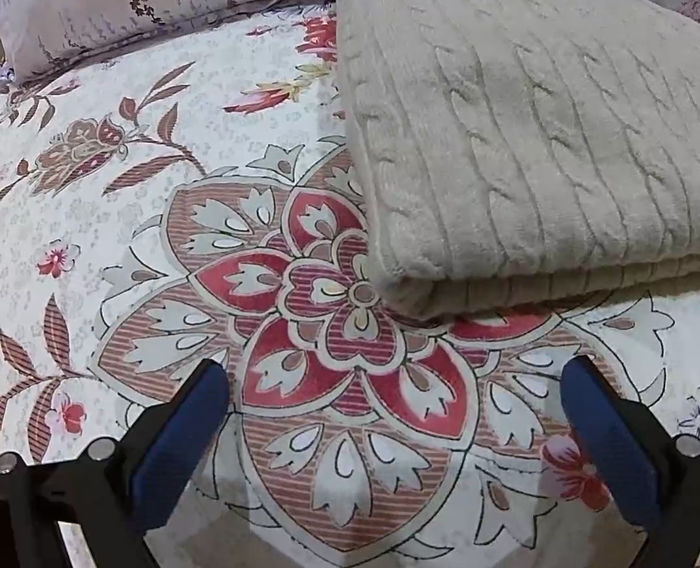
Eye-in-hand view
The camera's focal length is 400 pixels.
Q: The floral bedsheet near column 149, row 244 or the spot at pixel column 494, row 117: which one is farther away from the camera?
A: floral bedsheet near column 149, row 244
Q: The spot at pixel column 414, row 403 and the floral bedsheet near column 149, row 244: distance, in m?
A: 0.122
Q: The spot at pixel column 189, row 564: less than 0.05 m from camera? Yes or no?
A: no
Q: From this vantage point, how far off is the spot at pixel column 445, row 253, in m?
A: 0.103
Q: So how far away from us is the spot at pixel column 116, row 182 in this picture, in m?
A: 0.178
